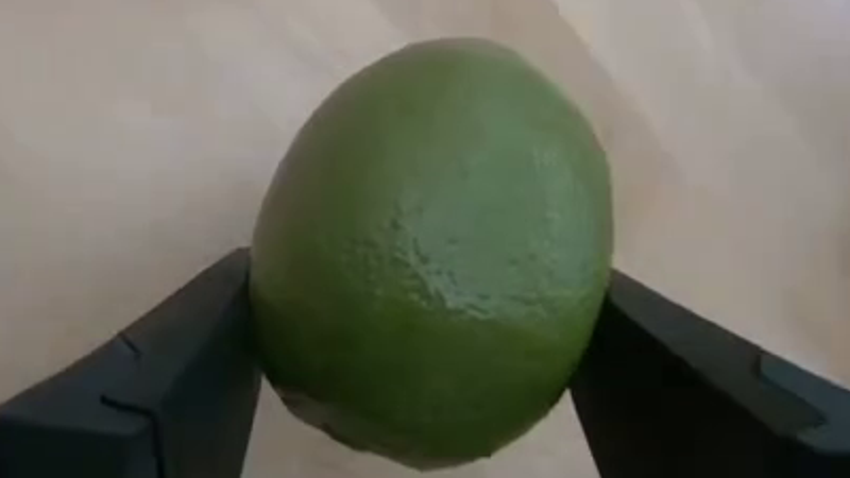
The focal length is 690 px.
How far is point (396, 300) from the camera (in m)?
0.077
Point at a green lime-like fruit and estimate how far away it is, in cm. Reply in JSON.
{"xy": [432, 243], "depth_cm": 7.8}
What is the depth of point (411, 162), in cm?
8.1
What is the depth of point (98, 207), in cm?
16.7
